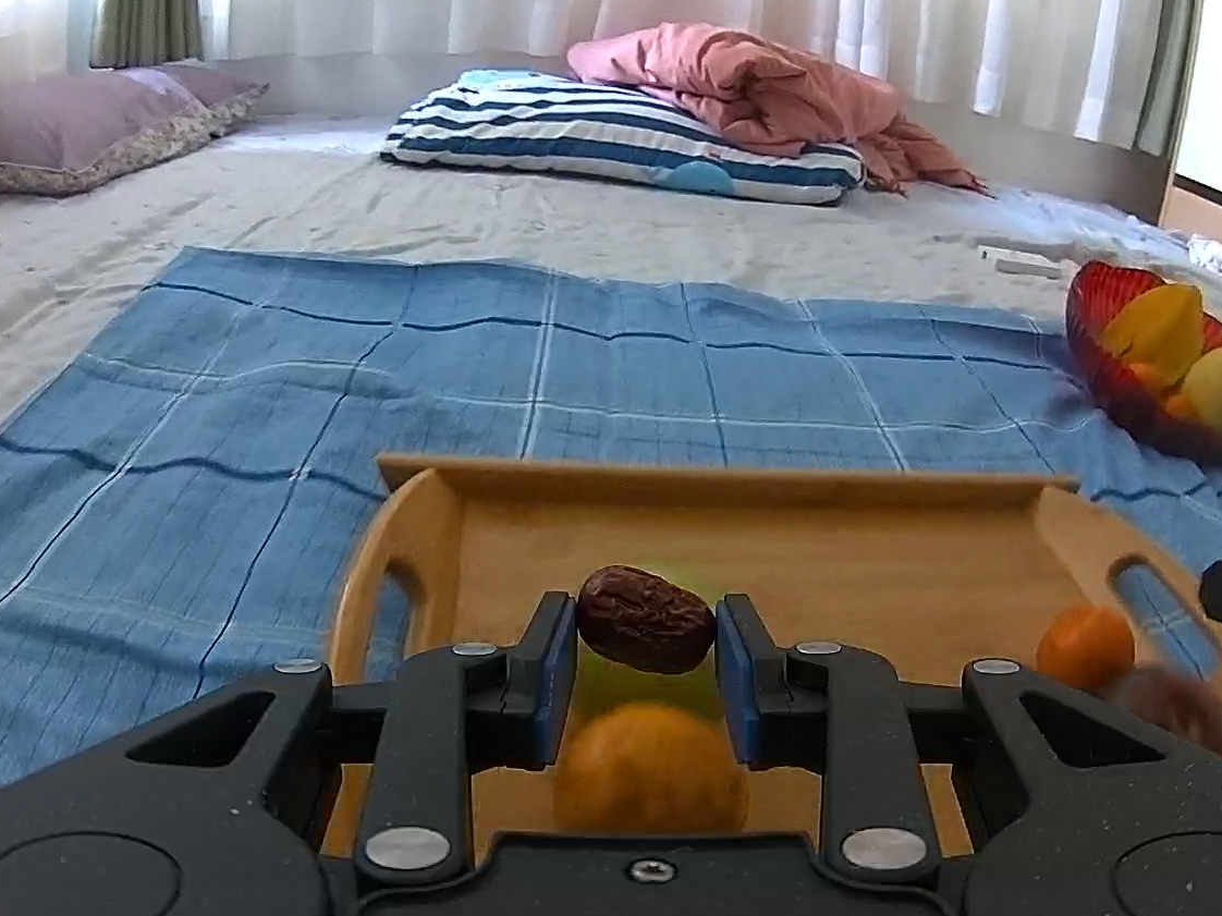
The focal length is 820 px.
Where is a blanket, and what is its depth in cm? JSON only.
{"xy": [149, 538], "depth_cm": 31.3}
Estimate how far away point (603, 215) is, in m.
0.937
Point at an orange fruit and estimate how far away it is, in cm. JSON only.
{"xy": [645, 769], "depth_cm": 19.6}
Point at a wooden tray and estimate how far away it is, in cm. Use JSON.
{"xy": [936, 573], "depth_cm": 36.2}
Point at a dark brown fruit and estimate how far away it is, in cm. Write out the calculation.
Pixel: (645, 622)
Edge pixels: (628, 666), (660, 578)
Span in pixels = sqrt((660 - 628)**2 + (666 - 578)**2) = 94 px
Real span ~ 1.8 cm
Distance from the camera = focal length * real span / span in pixels = 820 * 1.8 / 94 = 15.7 cm
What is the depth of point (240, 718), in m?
0.083
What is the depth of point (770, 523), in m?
0.383
